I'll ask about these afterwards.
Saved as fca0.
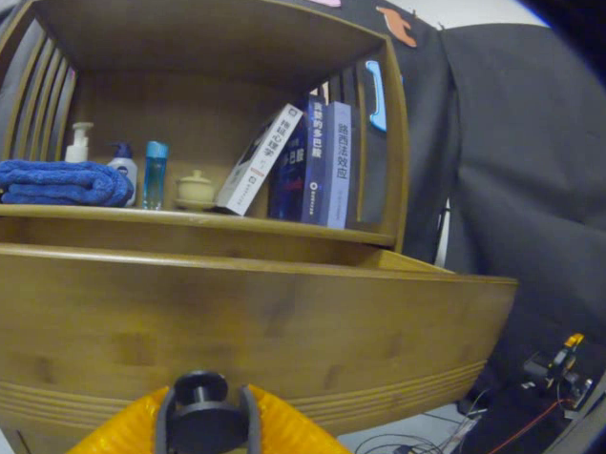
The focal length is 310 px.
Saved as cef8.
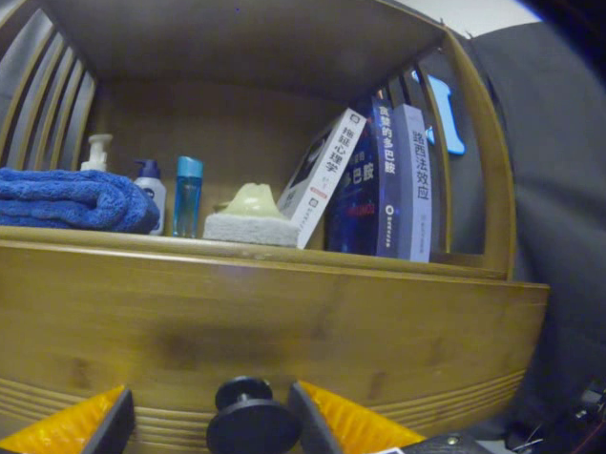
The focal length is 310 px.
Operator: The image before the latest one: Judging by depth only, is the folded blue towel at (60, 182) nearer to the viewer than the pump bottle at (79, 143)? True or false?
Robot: True
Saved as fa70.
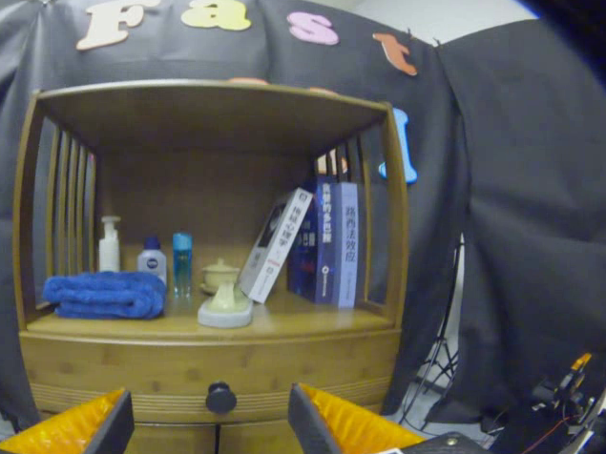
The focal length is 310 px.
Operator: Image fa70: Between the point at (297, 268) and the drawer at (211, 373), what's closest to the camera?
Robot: The drawer at (211, 373).
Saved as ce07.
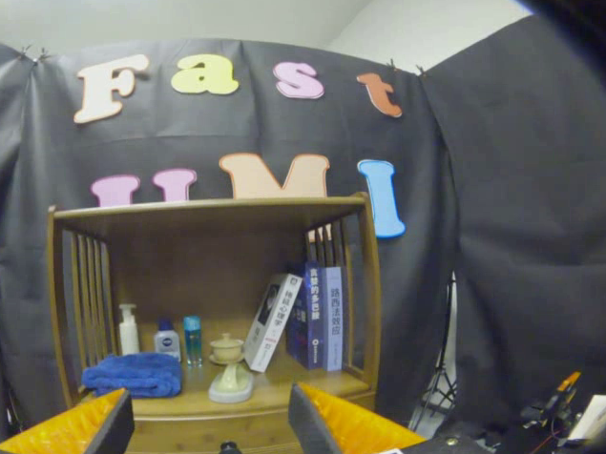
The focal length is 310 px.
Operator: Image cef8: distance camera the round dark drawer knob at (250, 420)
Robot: The camera is 106mm from the round dark drawer knob at (250, 420).
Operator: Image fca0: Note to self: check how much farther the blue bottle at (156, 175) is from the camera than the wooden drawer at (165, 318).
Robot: Depth difference is 392mm.
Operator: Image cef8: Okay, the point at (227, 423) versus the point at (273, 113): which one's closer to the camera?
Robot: That would be the point at (227, 423).
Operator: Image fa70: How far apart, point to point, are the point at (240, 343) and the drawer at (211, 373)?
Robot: It comes to 57mm.
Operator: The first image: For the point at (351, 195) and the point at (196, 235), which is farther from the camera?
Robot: I'd go with the point at (351, 195).
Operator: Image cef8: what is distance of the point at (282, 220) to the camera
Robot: The camera is 226mm from the point at (282, 220).
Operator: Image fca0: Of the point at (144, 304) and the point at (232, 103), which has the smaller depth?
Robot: The point at (144, 304), it seems.
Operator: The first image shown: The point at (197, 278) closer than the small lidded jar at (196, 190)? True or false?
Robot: True
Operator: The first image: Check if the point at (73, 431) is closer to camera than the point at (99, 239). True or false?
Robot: True
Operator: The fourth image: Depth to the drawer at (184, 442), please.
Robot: That's 356mm.
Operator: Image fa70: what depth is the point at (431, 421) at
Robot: Its depth is about 1184mm.
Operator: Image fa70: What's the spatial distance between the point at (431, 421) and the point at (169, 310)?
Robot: About 1488mm.
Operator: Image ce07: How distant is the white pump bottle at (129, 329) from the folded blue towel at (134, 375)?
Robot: 226mm
